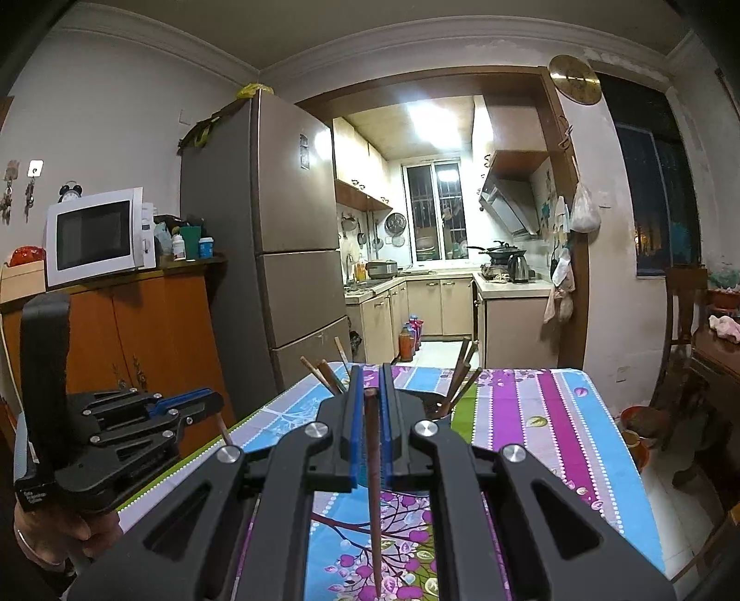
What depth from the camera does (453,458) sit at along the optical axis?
65 mm

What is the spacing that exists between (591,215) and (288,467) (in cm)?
157.6

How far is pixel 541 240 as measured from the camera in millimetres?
1933

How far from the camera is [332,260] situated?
1.383 m

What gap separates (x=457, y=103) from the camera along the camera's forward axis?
190.0 centimetres

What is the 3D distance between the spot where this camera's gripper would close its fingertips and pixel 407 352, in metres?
2.763

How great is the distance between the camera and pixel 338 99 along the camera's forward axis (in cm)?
142.3

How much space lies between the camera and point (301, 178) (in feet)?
3.700

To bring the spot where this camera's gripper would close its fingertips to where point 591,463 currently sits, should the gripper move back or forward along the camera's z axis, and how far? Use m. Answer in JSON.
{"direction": "forward", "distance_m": 0.167}

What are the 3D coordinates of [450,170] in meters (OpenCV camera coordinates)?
(1.040, -1.781, 3.327)

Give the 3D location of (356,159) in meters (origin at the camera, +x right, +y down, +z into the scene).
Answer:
(-0.137, -1.383, 2.423)

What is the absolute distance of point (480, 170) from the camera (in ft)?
7.990

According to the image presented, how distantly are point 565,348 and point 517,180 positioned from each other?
141.0 centimetres

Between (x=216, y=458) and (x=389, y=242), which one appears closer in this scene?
(x=216, y=458)

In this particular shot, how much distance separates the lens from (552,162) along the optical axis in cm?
130.0

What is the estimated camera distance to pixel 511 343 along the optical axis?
5.345 ft

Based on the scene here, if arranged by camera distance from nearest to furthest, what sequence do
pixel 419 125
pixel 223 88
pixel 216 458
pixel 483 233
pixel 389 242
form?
1. pixel 216 458
2. pixel 223 88
3. pixel 419 125
4. pixel 483 233
5. pixel 389 242

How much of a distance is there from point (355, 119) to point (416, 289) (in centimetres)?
194.6

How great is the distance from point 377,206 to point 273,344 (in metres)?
2.674

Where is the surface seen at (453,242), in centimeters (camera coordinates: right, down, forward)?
(106.4, -81.9, 352.1)

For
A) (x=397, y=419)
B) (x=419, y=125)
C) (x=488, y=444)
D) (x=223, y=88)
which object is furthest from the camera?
(x=419, y=125)

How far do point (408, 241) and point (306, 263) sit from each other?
259.5cm

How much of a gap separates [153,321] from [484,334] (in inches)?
69.92

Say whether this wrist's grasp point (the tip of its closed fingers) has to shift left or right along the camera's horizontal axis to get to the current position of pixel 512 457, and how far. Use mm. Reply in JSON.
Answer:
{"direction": "right", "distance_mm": 37}

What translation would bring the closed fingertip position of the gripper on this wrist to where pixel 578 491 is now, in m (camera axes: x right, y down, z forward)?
(0.292, 0.227, 0.125)

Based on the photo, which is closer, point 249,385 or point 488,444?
point 488,444

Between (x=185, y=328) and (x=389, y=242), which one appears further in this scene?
(x=389, y=242)
